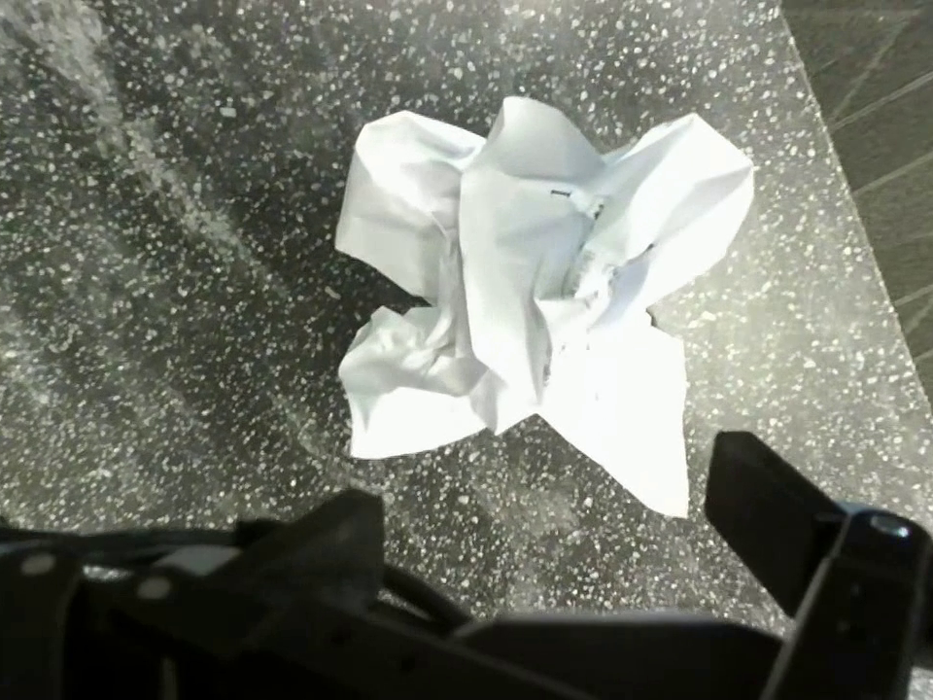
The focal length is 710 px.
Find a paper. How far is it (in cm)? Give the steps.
Position in the image: (541, 231)
Opposite edges: (504, 429), (562, 115)
Size in pixels = sqrt((562 - 504)**2 + (429 - 115)**2) = 319 px
Actual size ~ 9.2 cm
Distance from the camera = focal length * actual size / size in pixels = 710 * 9.2 / 319 = 20.5 cm
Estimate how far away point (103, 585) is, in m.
0.10
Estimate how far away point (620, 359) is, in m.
0.25
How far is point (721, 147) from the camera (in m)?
0.16
